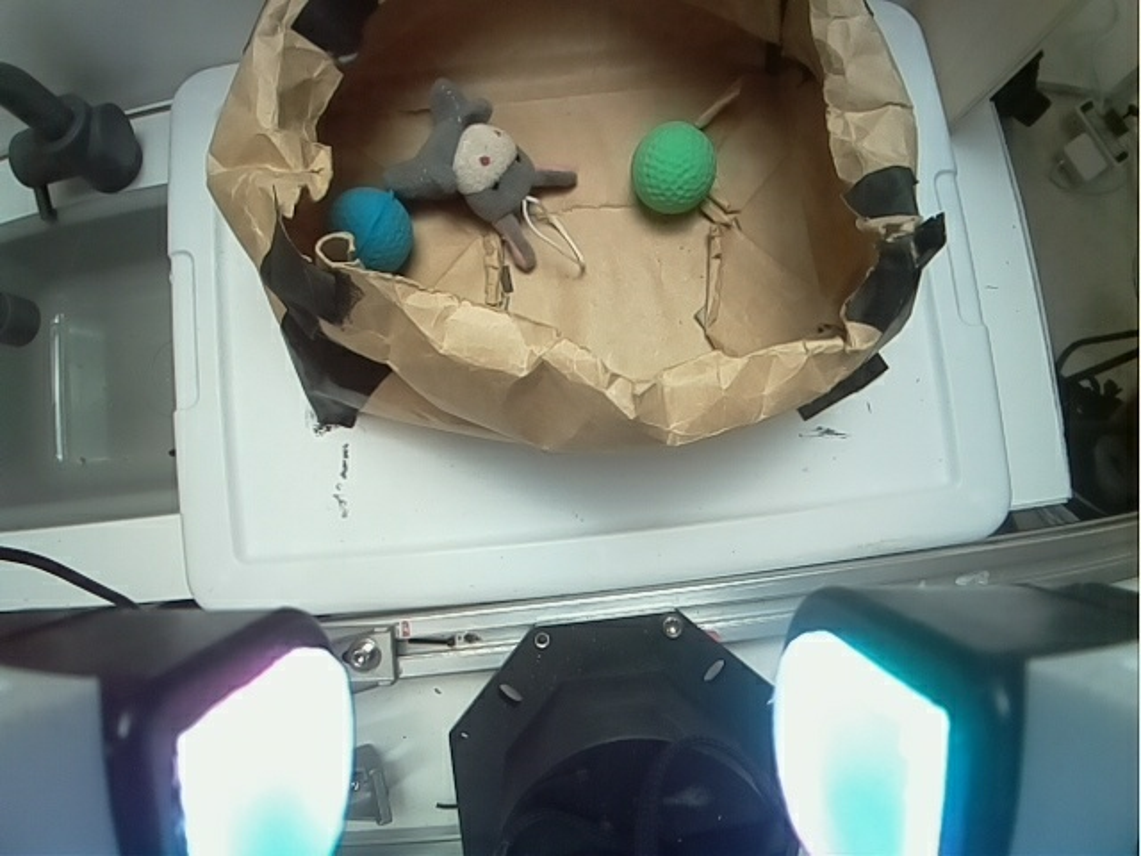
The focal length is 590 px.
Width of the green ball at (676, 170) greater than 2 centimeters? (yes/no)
Yes.
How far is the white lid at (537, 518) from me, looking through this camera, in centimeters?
27.8
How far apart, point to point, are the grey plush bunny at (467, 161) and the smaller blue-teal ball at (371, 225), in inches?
2.1
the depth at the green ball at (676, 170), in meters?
0.269
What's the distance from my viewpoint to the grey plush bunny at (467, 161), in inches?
10.3
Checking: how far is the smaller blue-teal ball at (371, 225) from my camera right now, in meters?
0.265
